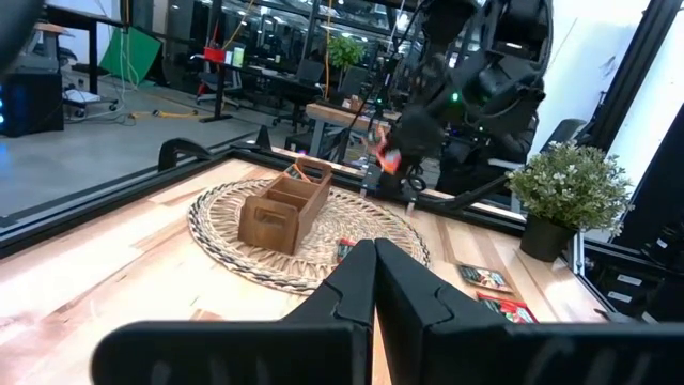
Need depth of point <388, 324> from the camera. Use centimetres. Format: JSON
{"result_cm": 8.5}
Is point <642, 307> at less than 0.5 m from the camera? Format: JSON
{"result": false}
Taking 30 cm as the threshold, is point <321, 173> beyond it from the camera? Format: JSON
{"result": true}
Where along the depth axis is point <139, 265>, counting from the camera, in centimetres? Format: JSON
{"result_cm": 37.3}
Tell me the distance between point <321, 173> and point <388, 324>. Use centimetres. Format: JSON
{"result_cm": 58.7}
